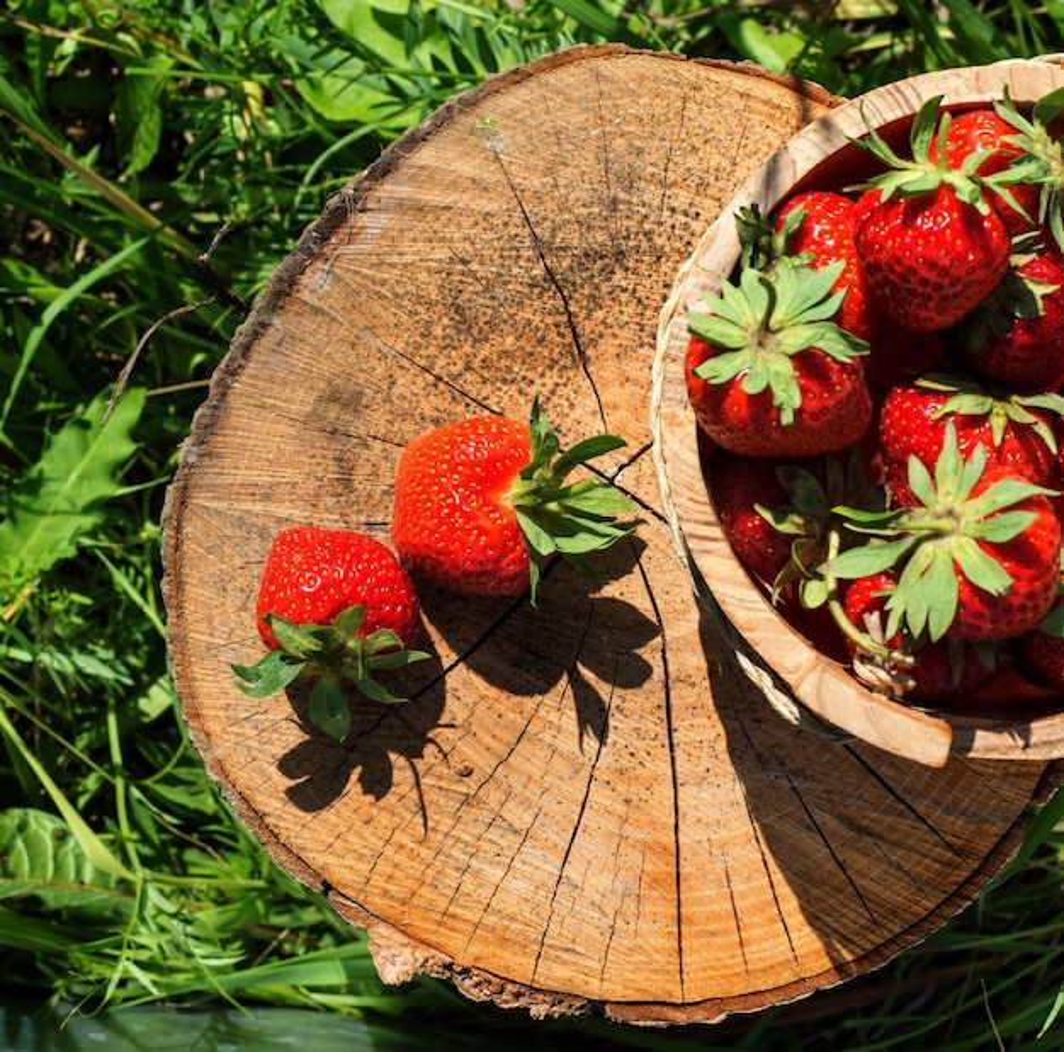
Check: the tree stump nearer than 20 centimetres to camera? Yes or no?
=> No.
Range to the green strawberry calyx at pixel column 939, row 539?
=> 44.0 centimetres.
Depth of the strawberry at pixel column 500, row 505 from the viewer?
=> 49.1 centimetres.
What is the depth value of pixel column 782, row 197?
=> 46.2 centimetres.
